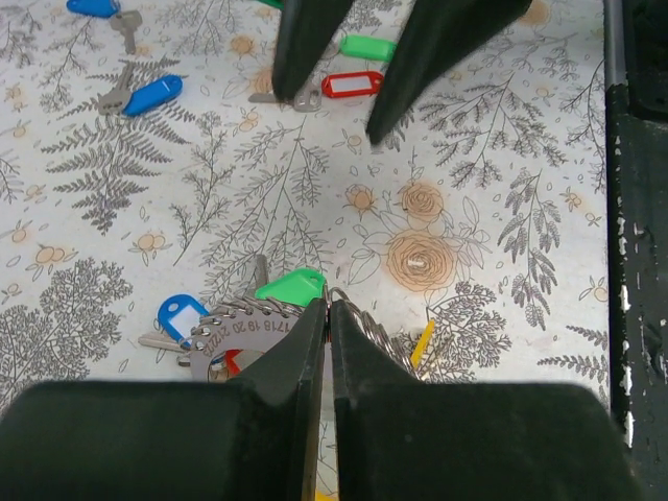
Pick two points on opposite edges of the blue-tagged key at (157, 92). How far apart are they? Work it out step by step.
Physical size ≈ 4.7 cm
Endpoints: (123, 110), (181, 81)
Size in pixels = √((181 - 123)² + (110 - 81)²) = 65 px
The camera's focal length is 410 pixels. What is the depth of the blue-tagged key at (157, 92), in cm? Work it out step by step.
Distance = focal length × physical size / size in pixels = 410 × 4.7 / 65 = 29.6 cm
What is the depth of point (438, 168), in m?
0.266
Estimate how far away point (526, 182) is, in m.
0.261
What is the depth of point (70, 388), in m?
0.034
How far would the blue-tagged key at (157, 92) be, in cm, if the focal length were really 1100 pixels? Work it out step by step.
Distance = focal length × physical size / size in pixels = 1100 × 4.7 / 65 = 79.5 cm
